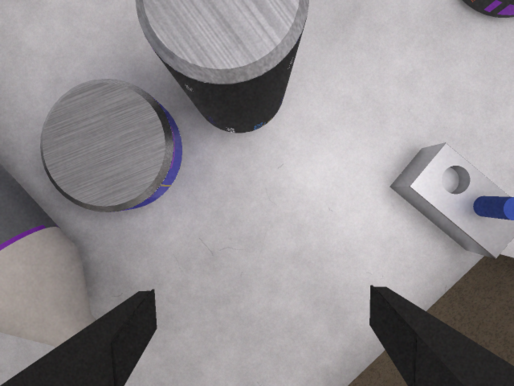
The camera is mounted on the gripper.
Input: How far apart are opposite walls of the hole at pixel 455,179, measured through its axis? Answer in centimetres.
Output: 1.8 centimeters
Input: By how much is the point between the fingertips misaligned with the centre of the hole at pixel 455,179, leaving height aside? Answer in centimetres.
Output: 13.5 centimeters
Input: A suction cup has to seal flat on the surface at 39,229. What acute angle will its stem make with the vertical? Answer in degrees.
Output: 76°
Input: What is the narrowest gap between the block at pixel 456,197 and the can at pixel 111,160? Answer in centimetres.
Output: 15.2 centimeters
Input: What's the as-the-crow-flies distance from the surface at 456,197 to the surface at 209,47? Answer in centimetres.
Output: 18.0 centimeters
